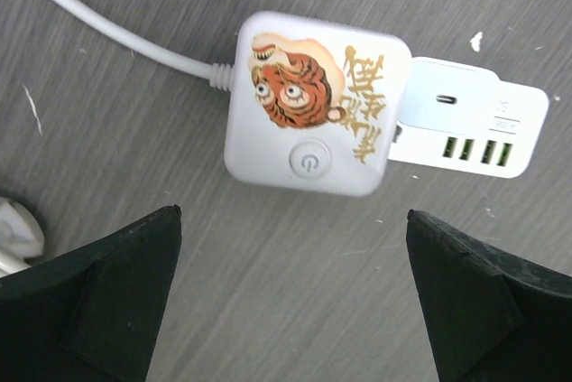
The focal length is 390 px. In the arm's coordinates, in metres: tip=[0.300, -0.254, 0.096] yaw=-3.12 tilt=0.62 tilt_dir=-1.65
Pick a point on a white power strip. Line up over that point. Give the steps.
White power strip: pixel (468, 121)
Going straight down, the gripper lands at: (284, 164)
Error right in the picture ≈ 0.069 m
Error up in the picture ≈ 0.036 m
Picture right, in the arm's axes = (cos(yaw), sin(yaw)) = (cos(-3.12), sin(-3.12)) = (-1.000, -0.022)
Picture up, in the arm's axes = (-sin(yaw), cos(yaw)) = (0.022, -1.000)
Move = error right · picture right + error up · picture up = 0.069 · (-1.000, -0.022) + 0.036 · (0.022, -1.000) = (-0.068, -0.038) m
Goal = tip + move = (0.300, -0.254) + (-0.068, -0.038) = (0.232, -0.292) m
Length of the move = √((-0.068)² + (-0.038)²) = 0.078 m
Lined up to begin with (within 0.02 m)? 0.078 ≥ 0.02, so no
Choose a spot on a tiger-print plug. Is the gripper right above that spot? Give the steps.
Tiger-print plug: pixel (318, 115)
Going straight down, the gripper lands at: (284, 164)
Error right in the picture ≈ 0.007 m
Error up in the picture ≈ 0.040 m
Picture right, in the arm's axes = (cos(yaw), sin(yaw)) = (cos(-3.12), sin(-3.12)) = (-1.000, -0.022)
Picture up, in the arm's axes = (-sin(yaw), cos(yaw)) = (0.022, -1.000)
Move = error right · picture right + error up · picture up = 0.007 · (-1.000, -0.022) + 0.040 · (0.022, -1.000) = (-0.006, -0.040) m
Goal = tip + move = (0.300, -0.254) + (-0.006, -0.040) = (0.294, -0.294) m
Length of the move = √((-0.006)² + (-0.040)²) = 0.040 m
Lined up (within 0.02 m)? 0.040 ≥ 0.02, so no
